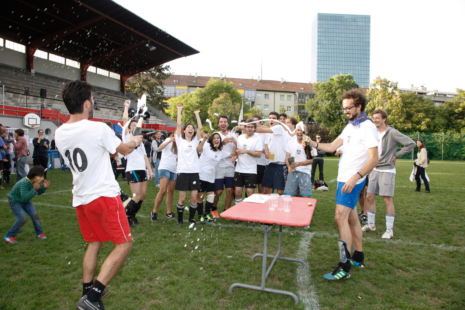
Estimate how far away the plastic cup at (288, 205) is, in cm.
344.5
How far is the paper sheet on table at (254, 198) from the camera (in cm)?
390.2
